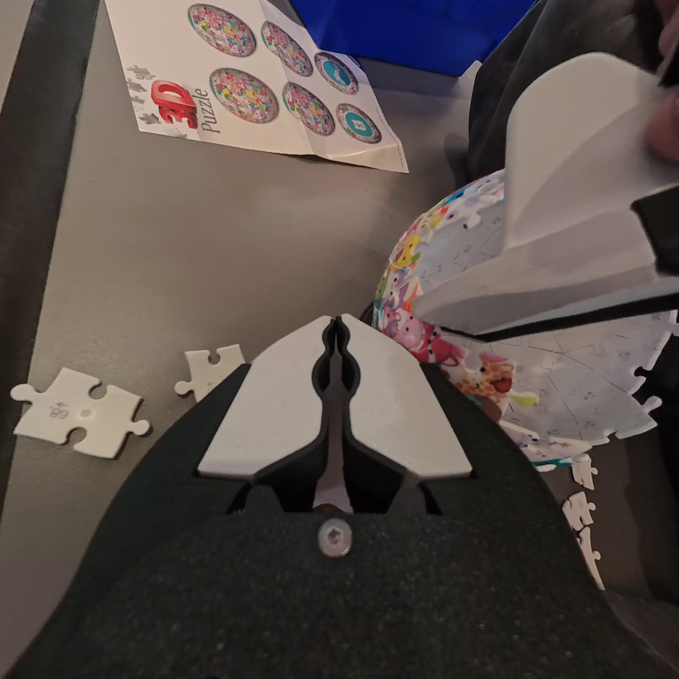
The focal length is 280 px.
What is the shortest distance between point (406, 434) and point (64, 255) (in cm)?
15.3

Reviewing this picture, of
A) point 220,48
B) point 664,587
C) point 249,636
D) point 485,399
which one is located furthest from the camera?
point 664,587

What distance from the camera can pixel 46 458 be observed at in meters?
0.100

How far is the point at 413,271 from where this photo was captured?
4.41 inches

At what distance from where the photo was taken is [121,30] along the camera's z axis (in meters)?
0.166

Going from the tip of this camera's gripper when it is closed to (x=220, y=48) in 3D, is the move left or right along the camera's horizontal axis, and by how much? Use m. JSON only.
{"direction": "left", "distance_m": 0.082}

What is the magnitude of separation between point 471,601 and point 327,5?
367mm

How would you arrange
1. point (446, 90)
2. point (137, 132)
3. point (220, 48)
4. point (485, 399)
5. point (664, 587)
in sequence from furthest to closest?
point (446, 90) > point (664, 587) > point (220, 48) > point (137, 132) > point (485, 399)

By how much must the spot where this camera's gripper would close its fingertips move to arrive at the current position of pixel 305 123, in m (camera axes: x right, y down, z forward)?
(-0.025, -0.152, 0.071)

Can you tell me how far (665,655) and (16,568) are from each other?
41.7cm

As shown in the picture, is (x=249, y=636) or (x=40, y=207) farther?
(x=40, y=207)

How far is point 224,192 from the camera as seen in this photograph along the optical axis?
6.56 inches

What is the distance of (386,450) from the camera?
0.068m

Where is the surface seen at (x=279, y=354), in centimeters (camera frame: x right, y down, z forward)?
(-2.1, 0.5, 10.0)

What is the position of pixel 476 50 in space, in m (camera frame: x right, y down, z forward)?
(0.173, -0.365, 0.360)

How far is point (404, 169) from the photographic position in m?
0.264

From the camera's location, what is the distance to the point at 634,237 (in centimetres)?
5.2

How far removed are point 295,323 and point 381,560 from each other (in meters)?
0.128

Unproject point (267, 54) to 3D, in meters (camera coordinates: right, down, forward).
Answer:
(-0.055, -0.217, 0.217)

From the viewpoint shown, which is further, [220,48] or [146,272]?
[220,48]

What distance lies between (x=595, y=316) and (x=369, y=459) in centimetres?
7.9

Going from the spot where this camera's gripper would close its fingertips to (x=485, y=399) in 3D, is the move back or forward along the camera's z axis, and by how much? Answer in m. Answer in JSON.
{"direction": "back", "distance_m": 0.050}

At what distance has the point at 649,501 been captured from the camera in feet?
0.959

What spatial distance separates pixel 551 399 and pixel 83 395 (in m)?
0.172

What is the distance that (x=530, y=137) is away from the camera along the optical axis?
69 mm

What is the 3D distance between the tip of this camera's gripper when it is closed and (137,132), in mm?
147

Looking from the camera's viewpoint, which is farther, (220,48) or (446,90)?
(446,90)
